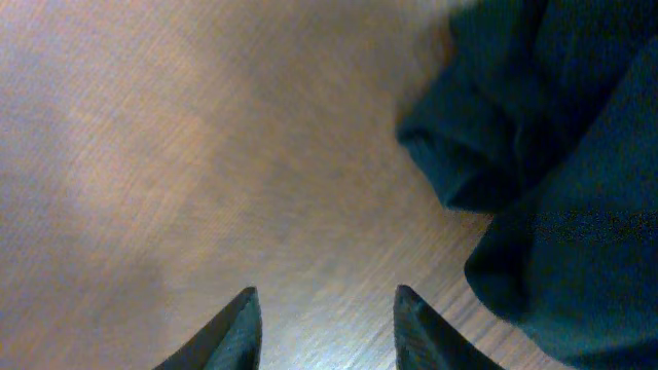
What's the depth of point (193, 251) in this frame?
165 millimeters.
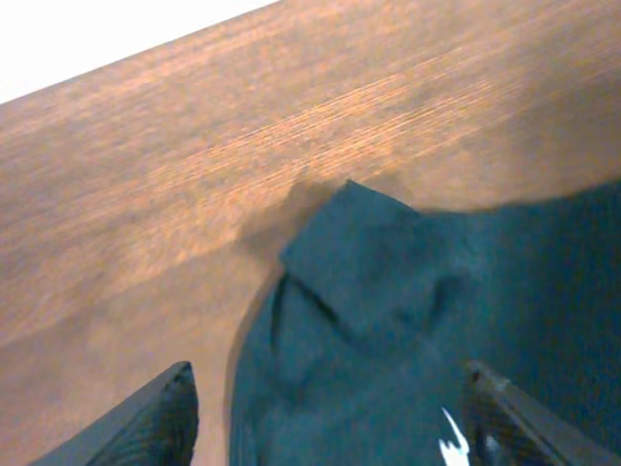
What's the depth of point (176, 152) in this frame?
268 millimeters.
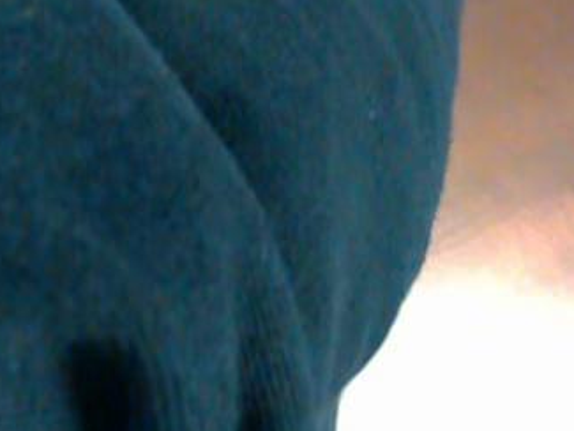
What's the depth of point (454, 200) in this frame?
464 millimeters.
